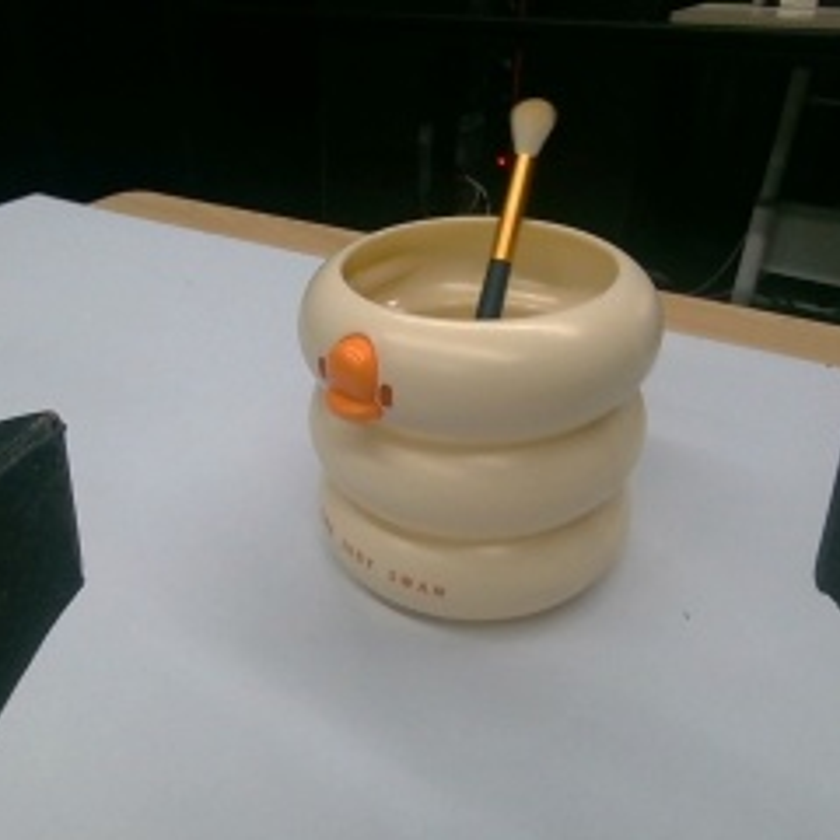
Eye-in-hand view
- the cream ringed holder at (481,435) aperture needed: 0.096m
